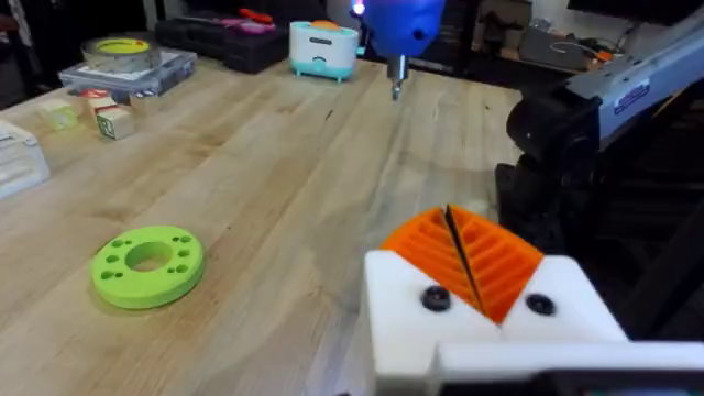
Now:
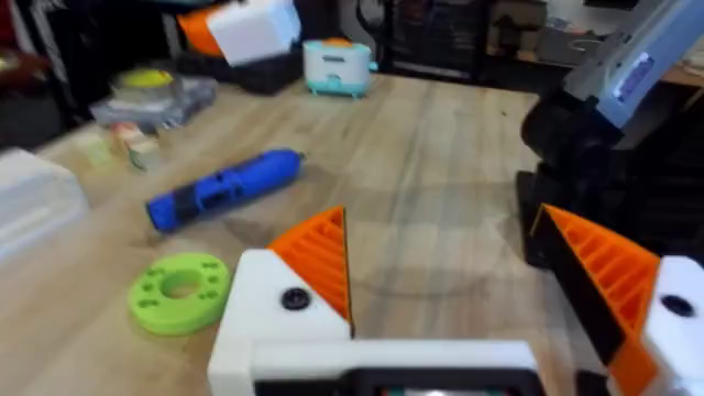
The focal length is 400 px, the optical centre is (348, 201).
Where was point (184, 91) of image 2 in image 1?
[161, 62]
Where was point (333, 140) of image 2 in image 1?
[315, 121]
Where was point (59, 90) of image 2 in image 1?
[24, 55]
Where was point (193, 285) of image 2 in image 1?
[161, 258]
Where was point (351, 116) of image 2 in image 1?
[334, 99]
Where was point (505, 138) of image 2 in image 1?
[487, 131]
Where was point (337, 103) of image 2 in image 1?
[320, 86]
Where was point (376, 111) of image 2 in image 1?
[360, 96]
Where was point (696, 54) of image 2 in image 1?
hidden
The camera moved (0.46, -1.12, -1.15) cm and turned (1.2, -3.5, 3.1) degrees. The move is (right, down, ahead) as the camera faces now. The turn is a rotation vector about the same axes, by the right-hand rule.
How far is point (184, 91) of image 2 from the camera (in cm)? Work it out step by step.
Same point in image 1: (161, 62)
Lens distortion: small
Corrected for the turn = (161, 62) rotated by (-1.2, 3.5, -3.1) degrees = (184, 84)
Shift in y = 84 − 91 = -7 px, too small to triangulate
Depth by eye ≈ 71.9 cm
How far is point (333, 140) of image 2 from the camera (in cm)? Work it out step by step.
Same point in image 1: (315, 121)
Lens distortion: small
Corrected for the turn = (315, 121) rotated by (-1.2, 3.5, -3.1) degrees = (336, 131)
Shift in y = 131 − 140 = -9 px, too small to triangulate
Depth by eye ≈ 66.6 cm
